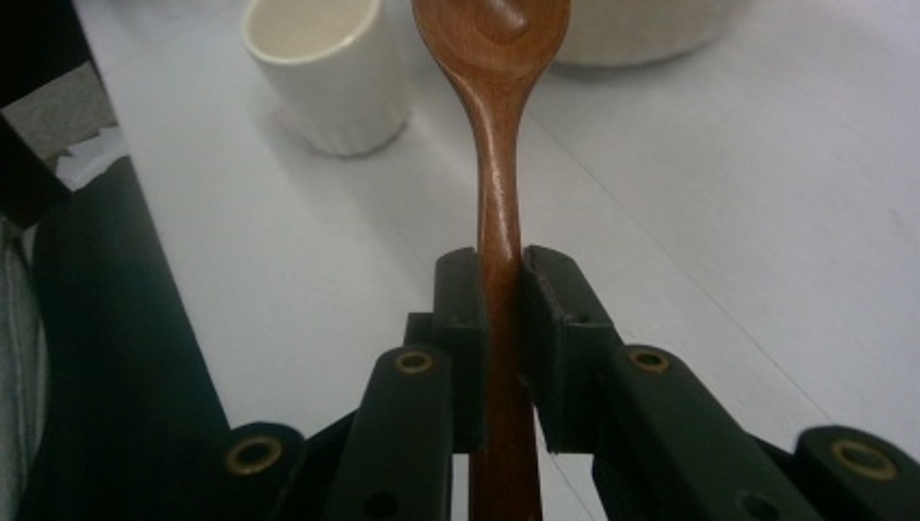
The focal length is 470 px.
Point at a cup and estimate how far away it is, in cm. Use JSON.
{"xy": [296, 27], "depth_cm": 22.6}
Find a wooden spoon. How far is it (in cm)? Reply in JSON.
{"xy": [493, 37], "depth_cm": 11.3}
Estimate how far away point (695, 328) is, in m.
0.195
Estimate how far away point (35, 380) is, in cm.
29.5
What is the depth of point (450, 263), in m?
0.095
